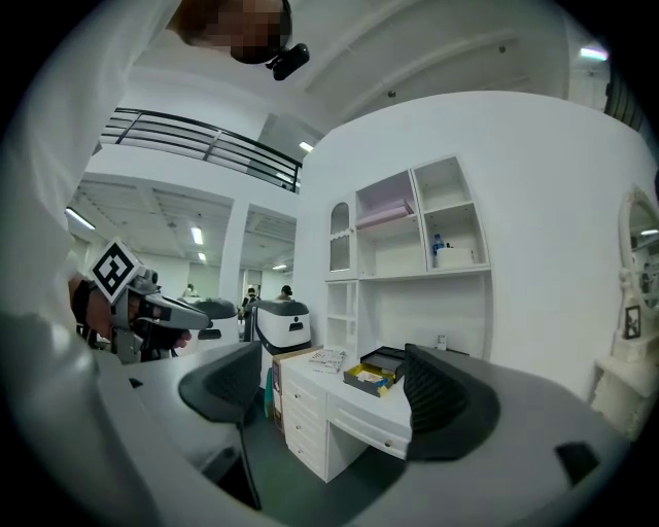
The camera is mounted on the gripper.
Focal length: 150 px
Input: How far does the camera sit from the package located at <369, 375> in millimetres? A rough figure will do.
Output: ~629 millimetres
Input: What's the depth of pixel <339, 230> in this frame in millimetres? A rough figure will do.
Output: ~1127 millimetres
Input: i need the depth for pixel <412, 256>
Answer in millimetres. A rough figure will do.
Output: ~977 millimetres
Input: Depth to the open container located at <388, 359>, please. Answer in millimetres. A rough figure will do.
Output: ~717 millimetres
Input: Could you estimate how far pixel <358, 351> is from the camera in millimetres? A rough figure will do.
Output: ~880 millimetres
